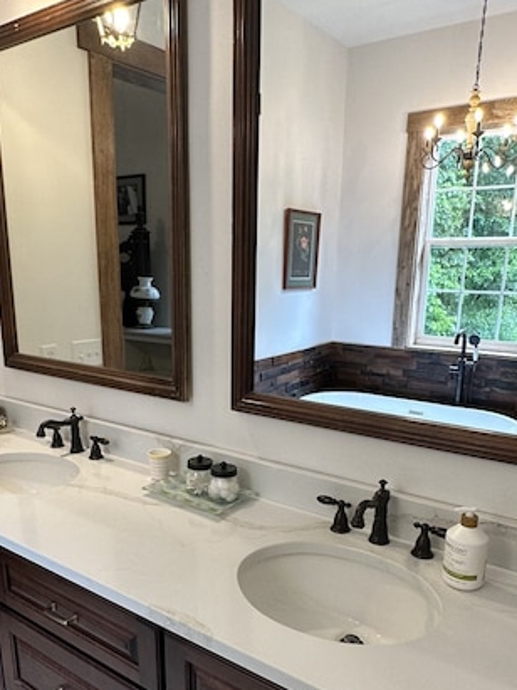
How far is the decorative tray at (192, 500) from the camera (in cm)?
158.9
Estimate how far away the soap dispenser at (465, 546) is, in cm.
116.4
